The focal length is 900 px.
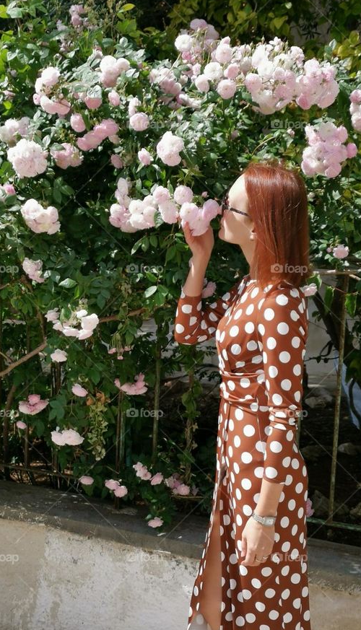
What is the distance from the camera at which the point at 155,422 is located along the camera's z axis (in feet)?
11.5

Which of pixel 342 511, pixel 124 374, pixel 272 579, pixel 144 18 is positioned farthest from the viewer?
pixel 144 18

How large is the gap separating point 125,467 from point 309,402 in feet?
8.25

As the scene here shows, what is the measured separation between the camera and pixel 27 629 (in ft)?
11.9

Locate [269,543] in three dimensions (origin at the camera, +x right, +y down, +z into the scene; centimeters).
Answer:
(25, 65, 252)

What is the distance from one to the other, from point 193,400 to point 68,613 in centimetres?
100

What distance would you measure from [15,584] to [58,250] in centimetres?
145

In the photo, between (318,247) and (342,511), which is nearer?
(318,247)

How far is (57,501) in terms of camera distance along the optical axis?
368cm

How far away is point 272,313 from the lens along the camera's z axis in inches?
97.5

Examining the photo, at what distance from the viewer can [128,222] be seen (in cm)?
287

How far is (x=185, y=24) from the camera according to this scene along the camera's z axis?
4.75 metres

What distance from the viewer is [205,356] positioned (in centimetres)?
351

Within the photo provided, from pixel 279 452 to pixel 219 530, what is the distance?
49 cm

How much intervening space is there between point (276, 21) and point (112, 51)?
158 cm

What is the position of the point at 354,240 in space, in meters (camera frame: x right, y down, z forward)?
(0.59, -0.25, 3.04)

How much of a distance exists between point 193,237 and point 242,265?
1.14ft

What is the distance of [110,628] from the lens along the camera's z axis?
347cm

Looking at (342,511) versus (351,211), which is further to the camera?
(342,511)

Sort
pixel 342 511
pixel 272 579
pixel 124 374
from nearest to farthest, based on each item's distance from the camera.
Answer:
pixel 272 579, pixel 124 374, pixel 342 511

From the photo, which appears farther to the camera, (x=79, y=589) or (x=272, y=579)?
(x=79, y=589)

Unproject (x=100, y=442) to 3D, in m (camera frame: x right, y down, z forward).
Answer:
(-0.31, 0.49, 3.47)

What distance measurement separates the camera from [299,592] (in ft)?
8.82
